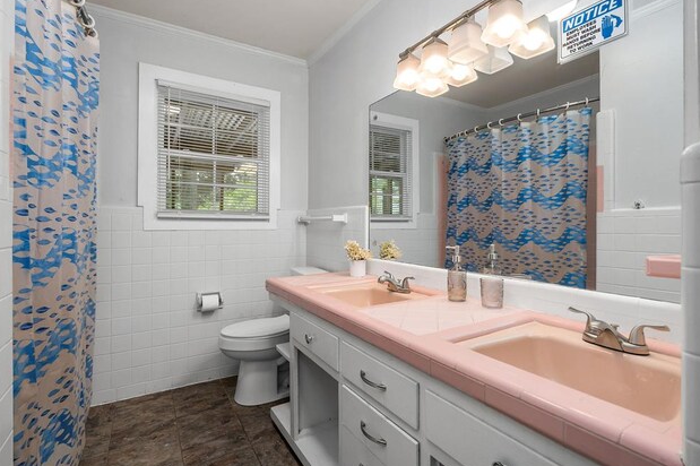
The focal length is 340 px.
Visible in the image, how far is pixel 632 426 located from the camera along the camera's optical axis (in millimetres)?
521

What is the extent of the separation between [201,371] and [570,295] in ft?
8.20

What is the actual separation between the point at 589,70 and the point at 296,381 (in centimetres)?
177

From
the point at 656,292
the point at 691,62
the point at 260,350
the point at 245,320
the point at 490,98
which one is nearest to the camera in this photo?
the point at 691,62

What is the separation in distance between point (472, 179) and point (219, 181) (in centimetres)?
193

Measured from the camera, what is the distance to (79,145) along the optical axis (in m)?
1.67

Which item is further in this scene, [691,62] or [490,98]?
[490,98]

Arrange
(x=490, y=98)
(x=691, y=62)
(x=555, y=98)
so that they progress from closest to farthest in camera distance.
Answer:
(x=691, y=62) → (x=555, y=98) → (x=490, y=98)

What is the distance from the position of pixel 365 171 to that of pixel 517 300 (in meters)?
1.27

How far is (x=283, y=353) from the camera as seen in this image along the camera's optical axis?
2.08 meters

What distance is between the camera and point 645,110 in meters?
0.97

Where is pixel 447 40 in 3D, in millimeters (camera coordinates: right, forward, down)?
(484, 1682, -959)

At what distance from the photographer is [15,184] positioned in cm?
119

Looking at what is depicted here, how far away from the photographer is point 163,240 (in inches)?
96.2

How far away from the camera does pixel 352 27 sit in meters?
2.38

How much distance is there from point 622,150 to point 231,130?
2501 mm

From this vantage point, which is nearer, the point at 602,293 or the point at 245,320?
the point at 602,293

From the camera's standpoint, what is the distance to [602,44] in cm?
108

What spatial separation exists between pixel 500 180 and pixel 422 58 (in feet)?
2.42

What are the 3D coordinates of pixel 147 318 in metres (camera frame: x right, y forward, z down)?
(-1.43, 2.41, 0.60)

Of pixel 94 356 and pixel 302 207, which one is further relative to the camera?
pixel 302 207

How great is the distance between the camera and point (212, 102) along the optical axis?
8.58 feet

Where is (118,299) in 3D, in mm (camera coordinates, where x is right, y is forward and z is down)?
(-1577, 2322, 451)
